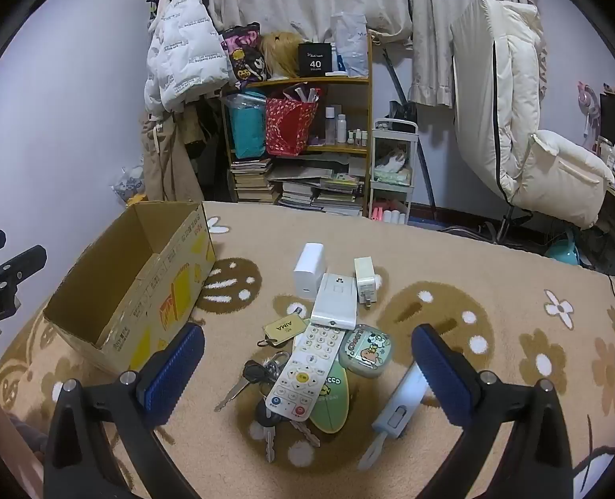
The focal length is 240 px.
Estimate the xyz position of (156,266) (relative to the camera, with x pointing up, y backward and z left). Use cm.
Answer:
(-1.6, -21.8, 15.5)

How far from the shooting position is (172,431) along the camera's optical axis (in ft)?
0.562

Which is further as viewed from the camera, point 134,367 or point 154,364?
point 134,367

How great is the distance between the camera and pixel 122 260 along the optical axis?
0.307 m

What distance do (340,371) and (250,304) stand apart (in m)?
0.147

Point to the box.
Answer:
[130, 288]

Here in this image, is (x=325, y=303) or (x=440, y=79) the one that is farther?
(x=440, y=79)

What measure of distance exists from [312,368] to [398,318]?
134 millimetres

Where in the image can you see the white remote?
(305, 372)

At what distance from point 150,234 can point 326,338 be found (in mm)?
336

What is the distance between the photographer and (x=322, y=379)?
0.207 metres

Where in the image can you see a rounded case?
(366, 352)

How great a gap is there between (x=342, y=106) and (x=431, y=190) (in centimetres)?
65.9

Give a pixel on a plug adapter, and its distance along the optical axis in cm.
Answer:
(366, 280), 29.2 cm

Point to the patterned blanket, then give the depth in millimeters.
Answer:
[448, 268], 357 millimeters

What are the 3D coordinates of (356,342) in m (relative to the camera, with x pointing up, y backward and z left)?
(-0.098, -0.241, -0.051)

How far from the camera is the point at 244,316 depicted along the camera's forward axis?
29.9 cm

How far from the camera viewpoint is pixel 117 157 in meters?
0.964

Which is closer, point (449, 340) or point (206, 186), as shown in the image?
point (449, 340)

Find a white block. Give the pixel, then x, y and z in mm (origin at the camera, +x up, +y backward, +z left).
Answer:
(311, 274), at (-31, -302, -5)

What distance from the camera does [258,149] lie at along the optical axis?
104.2 centimetres

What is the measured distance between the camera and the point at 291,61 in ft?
2.800

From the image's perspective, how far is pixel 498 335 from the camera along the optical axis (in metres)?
0.237
